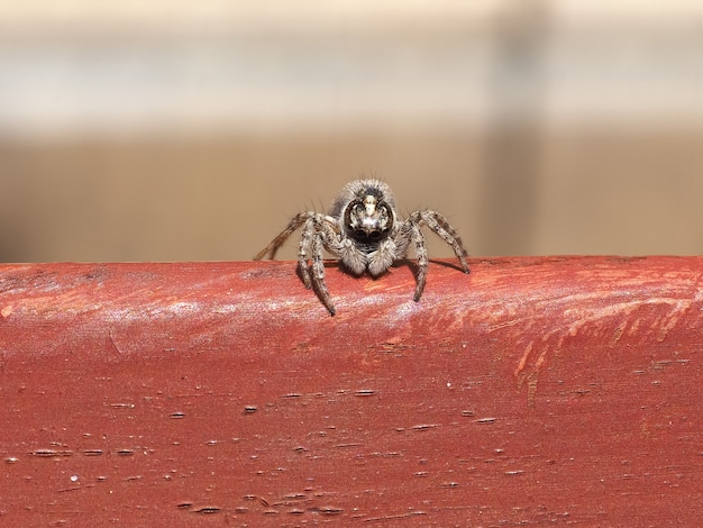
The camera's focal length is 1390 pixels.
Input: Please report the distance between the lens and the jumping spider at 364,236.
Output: 3.1 inches.
